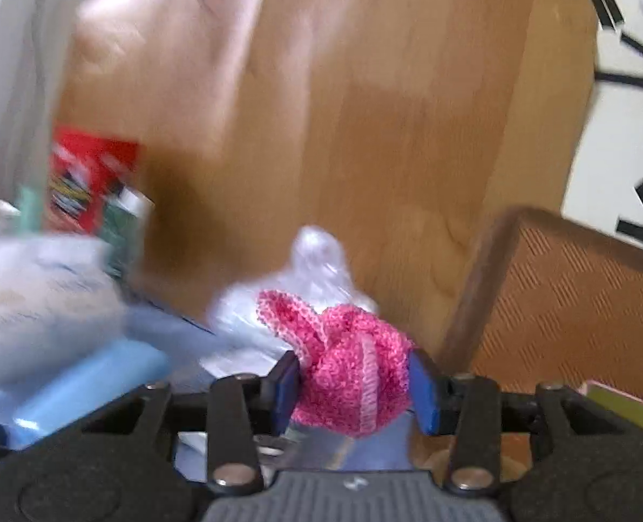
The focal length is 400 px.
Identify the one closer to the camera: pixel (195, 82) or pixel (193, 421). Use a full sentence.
Weighing pixel (195, 82) against pixel (193, 421) for camera distance, the nearer is pixel (193, 421).
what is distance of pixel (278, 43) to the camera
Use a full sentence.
The camera is separated from pixel (278, 43) by 44.7 centimeters.
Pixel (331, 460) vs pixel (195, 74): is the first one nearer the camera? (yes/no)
Yes.
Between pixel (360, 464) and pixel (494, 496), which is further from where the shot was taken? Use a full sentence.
In terms of distance to the camera, between pixel (494, 496) and pixel (360, 464) the larger belongs to pixel (360, 464).
